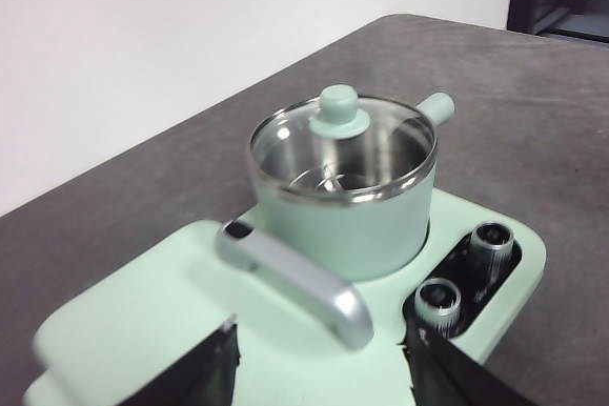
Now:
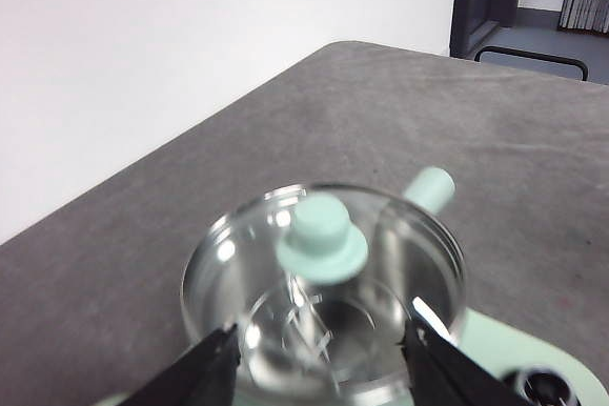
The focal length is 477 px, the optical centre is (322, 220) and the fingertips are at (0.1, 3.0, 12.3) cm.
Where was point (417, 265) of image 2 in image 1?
[410, 148]
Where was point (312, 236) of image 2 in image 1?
[332, 106]
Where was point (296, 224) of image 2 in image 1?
[322, 100]
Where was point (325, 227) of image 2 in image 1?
[341, 101]
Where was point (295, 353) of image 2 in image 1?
[321, 193]
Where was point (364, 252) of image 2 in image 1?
[367, 124]
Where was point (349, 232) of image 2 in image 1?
[358, 110]
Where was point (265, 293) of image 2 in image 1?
[307, 170]
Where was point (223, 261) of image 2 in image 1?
[279, 140]
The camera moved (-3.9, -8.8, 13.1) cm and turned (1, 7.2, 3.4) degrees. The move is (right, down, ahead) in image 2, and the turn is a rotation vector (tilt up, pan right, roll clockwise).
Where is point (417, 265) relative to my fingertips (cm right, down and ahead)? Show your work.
Same point in image 1: (410, 148)
Lens distortion: small
Corrected for the turn = (410, 148) rotated by (-1, -7.2, -3.4) degrees = (345, 154)
Parallax in y = 154 − 265 = -111 px
Pixels from centre = 154 − 220 = -66 px
Depth = (focal length × move down − pixels from centre × move ahead) / parallax = (477 × (-8.8) − (-66) × 13.1) / (-111) = (-4197.6 − (-864.6)) / (-111) = -3333 / (-111) = 30.0 cm
Right of the camera = (x − centre x) × depth / focal length = (417 − 322) × 30.0 / 477 = 6.0 cm
Down from the camera = (y − centre y) × depth / focal length = (265 − 220) × 30.0 / 477 = 2.8 cm
Offset = (right, down, depth) − fingertips = (6.0, 2.8, 30.0) − (0.1, 3.0, 12.3) = (5.9, -0.2, 17.7) cm
Would the fingertips close on that exact spot? no
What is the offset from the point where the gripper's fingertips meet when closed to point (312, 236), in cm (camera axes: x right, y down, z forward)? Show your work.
Same point in image 1: (332, 106)
Lens distortion: small
Corrected for the turn = (332, 106) rotated by (-1, -7.2, -3.4) degrees = (265, 115)
Parallax in y = 115 − 236 = -121 px
Pixels from centre = 115 − 220 = -105 px
Depth = (focal length × move down − pixels from centre × move ahead) / parallax = (477 × (-8.8) − (-105) × 13.1) / (-121) = (-4197.6 − (-1375.5)) / (-121) = -2822.1 / (-121) = 23.3 cm
Right of the camera = (x − centre x) × depth / focal length = (312 − 322) × 23.3 / 477 = -0.5 cm
Down from the camera = (y − centre y) × depth / focal length = (236 − 220) × 23.3 / 477 = 0.8 cm
Offset = (right, down, depth) − fingertips = (-0.5, 0.8, 23.3) − (0.1, 3.0, 12.3) = (-0.6, -2.2, 11.0) cm
Would the fingertips close on that exact spot? no
